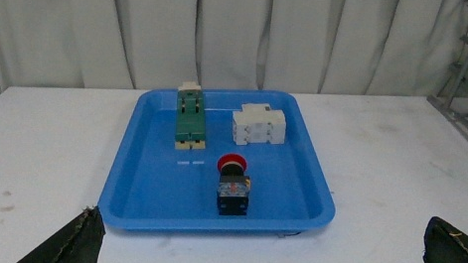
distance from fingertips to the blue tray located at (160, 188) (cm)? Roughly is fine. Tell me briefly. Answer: approx 43 cm
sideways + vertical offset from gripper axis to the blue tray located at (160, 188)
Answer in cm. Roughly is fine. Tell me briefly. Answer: Move 9 cm to the left and 26 cm down.
